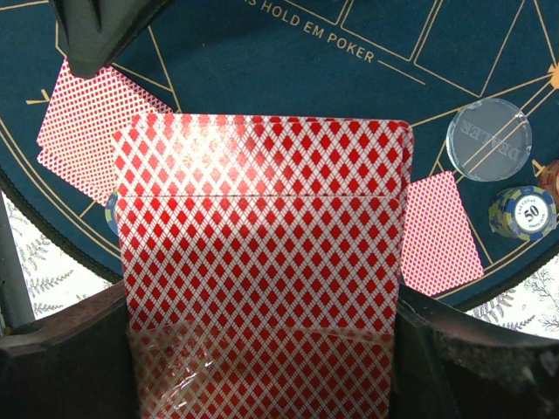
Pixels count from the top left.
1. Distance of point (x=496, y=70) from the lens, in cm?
Approximately 30.2 cm.
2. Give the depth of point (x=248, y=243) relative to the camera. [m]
Point (x=248, y=243) sits about 0.083 m away.
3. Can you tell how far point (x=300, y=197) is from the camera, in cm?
Close to 8.2 cm.
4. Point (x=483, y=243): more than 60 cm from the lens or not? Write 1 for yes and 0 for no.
0
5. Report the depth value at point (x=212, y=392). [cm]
8.9 cm or so.
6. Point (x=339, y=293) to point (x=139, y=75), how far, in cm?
Looks like 25.2 cm.
